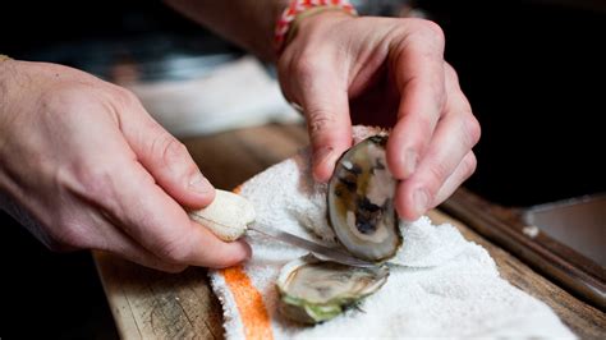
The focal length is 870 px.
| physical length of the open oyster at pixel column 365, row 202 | 7 cm. |
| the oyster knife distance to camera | 51 cm. |
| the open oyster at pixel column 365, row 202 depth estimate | 50 cm. |
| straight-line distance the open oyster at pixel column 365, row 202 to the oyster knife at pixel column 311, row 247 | 4 cm. |
